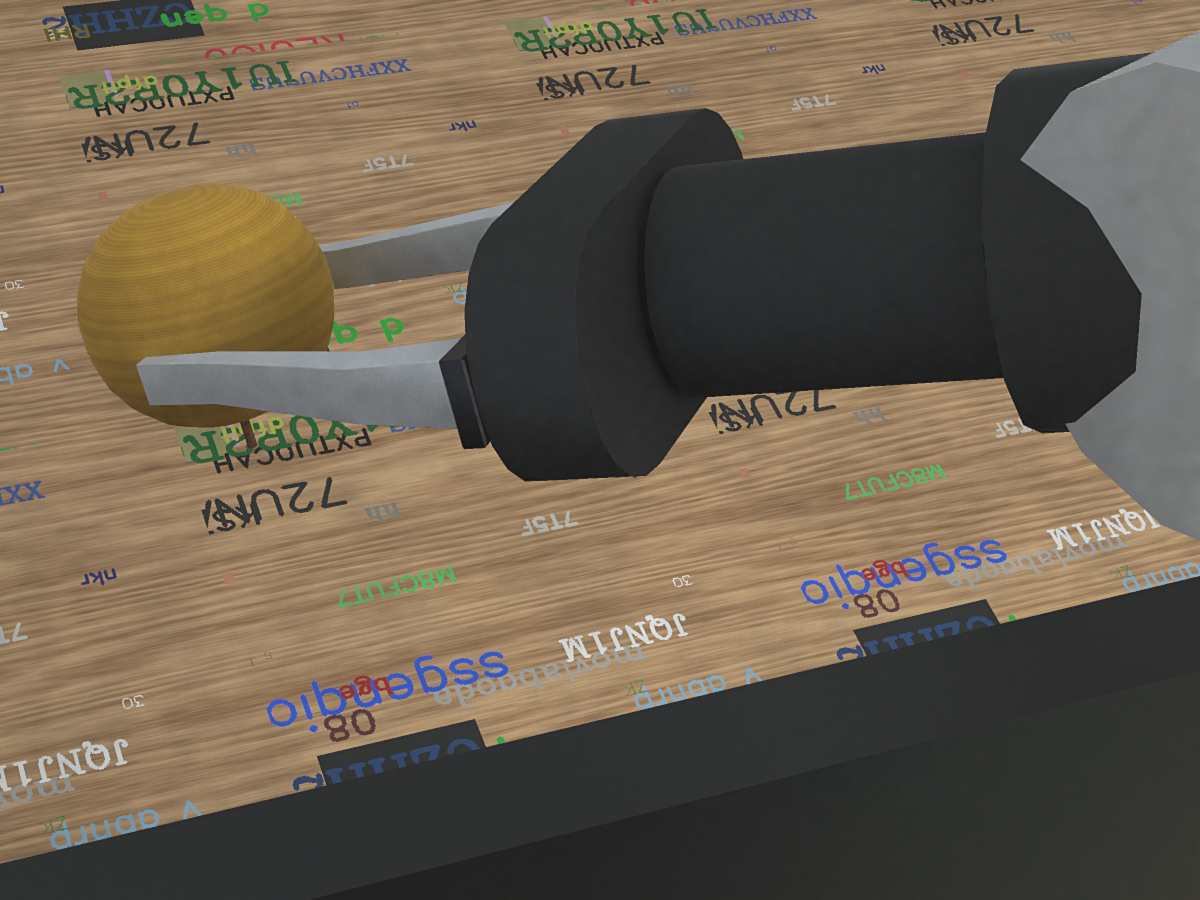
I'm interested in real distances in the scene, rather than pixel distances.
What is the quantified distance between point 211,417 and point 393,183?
1.230 m

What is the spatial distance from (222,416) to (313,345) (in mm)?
28

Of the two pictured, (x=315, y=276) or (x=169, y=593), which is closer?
(x=315, y=276)

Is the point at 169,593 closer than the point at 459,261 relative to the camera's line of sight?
No

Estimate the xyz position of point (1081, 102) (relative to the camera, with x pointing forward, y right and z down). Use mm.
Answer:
(405, 90, -65)

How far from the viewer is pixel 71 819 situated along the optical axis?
1.326 m

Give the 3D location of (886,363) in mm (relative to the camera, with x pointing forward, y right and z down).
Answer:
(456, 60, -18)

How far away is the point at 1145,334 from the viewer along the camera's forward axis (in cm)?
41.7

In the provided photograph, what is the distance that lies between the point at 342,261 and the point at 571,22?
1.387 meters

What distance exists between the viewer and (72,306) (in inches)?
63.06

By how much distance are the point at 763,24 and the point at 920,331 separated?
60.62 inches

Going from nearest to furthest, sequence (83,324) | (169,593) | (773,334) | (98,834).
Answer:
1. (773,334)
2. (83,324)
3. (98,834)
4. (169,593)

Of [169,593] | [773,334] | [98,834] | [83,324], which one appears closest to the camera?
[773,334]

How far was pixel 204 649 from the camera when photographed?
1421 millimetres

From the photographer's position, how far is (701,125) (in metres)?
0.509

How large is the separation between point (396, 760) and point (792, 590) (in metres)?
0.314

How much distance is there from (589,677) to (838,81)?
69.1 cm

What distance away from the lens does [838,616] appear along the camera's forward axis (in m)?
1.514

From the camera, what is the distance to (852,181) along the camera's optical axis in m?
0.453

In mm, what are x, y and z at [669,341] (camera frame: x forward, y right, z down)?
(468, 15, -23)

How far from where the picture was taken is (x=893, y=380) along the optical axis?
1.522ft

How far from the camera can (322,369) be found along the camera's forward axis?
0.474m
